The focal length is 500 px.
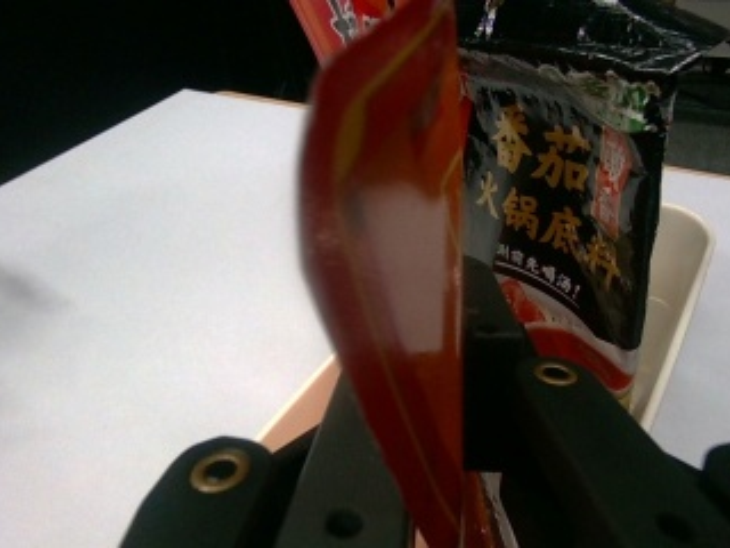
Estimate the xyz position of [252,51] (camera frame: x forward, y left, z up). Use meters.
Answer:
(1.649, 0.370, 0.734)

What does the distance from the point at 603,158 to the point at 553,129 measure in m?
0.023

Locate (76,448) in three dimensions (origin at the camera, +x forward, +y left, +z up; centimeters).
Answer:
(31.3, 17.7, -10.8)

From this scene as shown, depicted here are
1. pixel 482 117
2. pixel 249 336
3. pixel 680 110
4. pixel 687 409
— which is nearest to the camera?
pixel 482 117

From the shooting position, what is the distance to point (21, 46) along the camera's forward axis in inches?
43.33

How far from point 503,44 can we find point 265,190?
1.244 ft

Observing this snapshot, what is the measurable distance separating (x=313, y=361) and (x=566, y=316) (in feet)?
0.621

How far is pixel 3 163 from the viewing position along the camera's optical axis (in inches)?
44.02

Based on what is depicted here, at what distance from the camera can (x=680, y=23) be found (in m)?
0.112

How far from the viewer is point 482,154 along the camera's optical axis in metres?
0.195

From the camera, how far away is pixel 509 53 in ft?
0.501

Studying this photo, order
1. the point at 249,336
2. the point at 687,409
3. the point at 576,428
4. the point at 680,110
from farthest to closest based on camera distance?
the point at 680,110, the point at 249,336, the point at 687,409, the point at 576,428

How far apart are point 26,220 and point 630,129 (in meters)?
0.604

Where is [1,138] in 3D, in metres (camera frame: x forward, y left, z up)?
(1.106, 0.786, 0.294)

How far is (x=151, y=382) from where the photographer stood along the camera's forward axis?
341 mm

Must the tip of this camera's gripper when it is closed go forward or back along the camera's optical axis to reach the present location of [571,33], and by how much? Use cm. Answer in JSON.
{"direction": "forward", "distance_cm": 2.0}

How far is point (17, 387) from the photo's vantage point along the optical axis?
1.190 feet

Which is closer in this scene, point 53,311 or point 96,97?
point 53,311

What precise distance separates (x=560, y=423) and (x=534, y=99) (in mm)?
125

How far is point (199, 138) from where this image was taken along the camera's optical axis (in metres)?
0.626

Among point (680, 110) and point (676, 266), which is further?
point (680, 110)

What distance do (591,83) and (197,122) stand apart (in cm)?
62.6

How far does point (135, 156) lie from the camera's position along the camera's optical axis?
0.620 m

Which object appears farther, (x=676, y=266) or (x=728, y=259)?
(x=728, y=259)

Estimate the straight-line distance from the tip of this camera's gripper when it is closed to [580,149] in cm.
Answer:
7.7

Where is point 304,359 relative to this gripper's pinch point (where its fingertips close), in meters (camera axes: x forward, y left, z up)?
(0.218, 0.054, -0.050)

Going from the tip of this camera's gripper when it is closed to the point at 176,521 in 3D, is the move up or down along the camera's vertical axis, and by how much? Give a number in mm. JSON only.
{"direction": "down", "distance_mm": 19}
